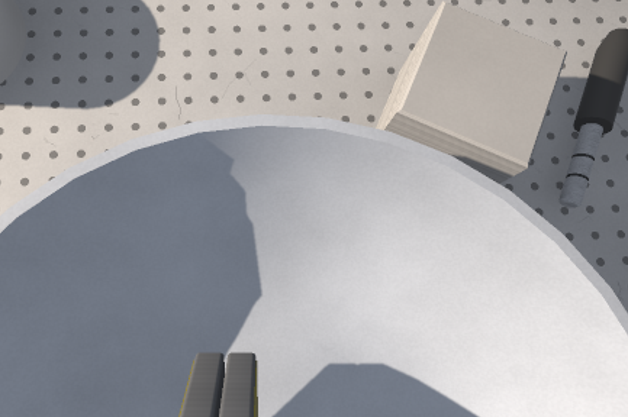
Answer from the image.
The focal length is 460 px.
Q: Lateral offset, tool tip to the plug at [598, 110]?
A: Seen from the wrist camera, the plug at [598, 110] is offset from the fingertips by 4.7 in right.
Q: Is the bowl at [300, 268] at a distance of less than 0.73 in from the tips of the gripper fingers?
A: no
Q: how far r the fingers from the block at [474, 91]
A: The separation between the fingertips and the block at [474, 91] measures 4.1 in.
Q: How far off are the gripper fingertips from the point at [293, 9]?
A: The Euclidean distance from the gripper fingertips to the point at [293, 9] is 5.2 in.
